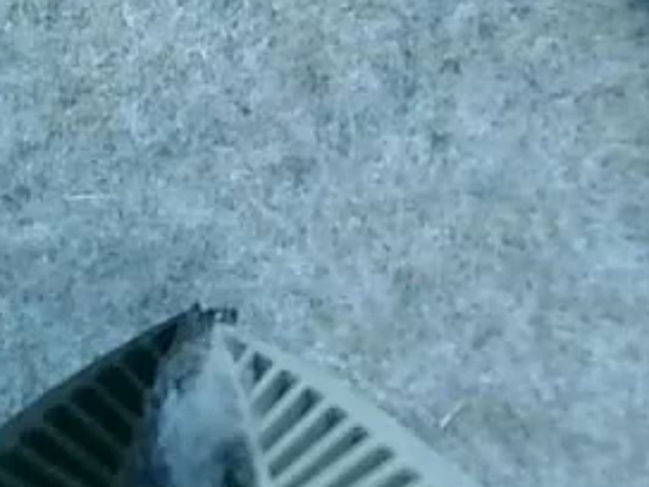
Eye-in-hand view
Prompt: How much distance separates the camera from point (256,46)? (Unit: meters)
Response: 0.131

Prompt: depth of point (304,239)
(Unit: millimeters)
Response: 130

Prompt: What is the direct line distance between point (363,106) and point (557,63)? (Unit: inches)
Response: 0.9

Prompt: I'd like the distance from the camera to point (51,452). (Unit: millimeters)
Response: 101

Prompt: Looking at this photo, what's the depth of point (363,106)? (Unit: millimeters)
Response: 129

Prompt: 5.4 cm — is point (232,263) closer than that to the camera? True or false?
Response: false

